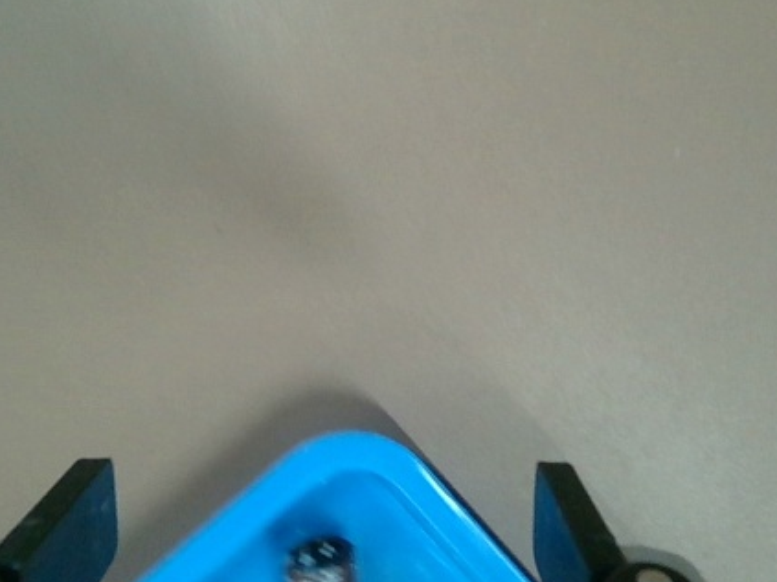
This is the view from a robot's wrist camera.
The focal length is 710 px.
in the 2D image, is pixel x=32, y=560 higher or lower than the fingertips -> lower
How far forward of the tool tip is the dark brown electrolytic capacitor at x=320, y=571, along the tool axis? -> 3.6 inches
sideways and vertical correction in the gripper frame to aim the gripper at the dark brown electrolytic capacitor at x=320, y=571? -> left 0.3 inches, down 2.8 inches
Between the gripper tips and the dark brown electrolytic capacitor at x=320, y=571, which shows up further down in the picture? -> the dark brown electrolytic capacitor at x=320, y=571
